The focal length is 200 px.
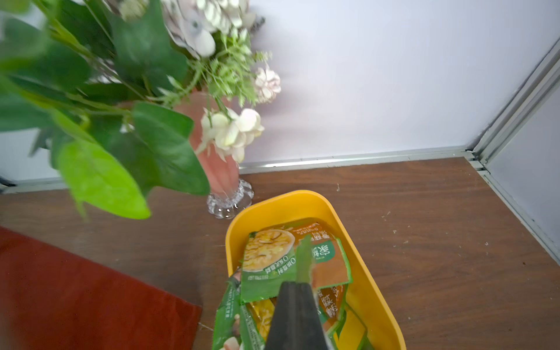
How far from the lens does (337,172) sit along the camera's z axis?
0.45m

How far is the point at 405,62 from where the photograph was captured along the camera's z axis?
341 millimetres

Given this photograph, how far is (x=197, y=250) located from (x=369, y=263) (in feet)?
0.96

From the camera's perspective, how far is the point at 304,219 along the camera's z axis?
0.35m

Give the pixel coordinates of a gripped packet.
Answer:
[304, 257]

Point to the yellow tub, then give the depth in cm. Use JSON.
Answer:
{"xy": [302, 197], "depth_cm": 33.5}

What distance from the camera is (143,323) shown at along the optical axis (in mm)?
201

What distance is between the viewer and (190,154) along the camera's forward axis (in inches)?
5.24

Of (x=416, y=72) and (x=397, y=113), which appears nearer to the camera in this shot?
(x=416, y=72)

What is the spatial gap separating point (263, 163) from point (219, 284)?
260 millimetres

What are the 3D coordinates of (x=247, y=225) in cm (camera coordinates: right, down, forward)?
(-6.6, 7.8, 32.6)

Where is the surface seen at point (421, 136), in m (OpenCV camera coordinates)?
(0.312, -0.085, 0.457)

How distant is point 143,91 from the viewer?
190mm

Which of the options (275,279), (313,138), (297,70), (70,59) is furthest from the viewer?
(313,138)

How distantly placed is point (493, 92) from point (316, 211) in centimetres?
42.5

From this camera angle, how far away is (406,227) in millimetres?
356

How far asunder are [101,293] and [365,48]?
43.8 cm

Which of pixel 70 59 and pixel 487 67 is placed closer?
pixel 70 59

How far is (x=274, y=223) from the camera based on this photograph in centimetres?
35.1
